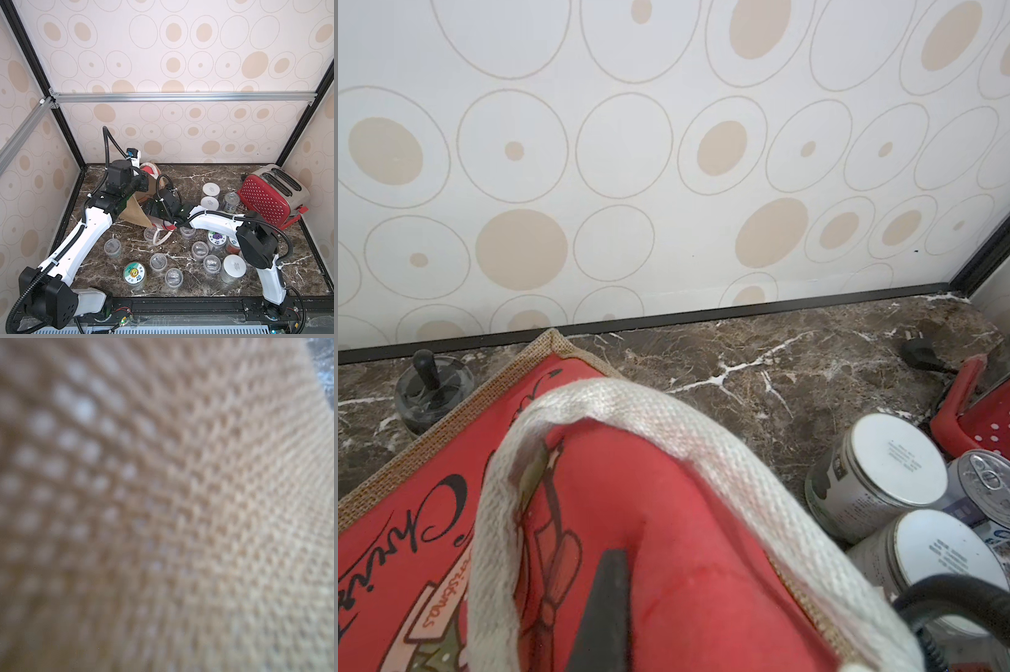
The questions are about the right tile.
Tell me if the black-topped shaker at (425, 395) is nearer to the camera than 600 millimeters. Yes
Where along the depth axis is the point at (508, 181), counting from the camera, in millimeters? Roughly 405 millimeters
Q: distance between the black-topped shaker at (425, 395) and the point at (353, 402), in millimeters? Roughly 173 millimeters
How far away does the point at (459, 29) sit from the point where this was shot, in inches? Roughly 12.2 inches
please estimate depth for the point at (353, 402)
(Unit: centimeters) Roughly 40.4 centimeters
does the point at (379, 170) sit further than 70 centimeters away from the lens No
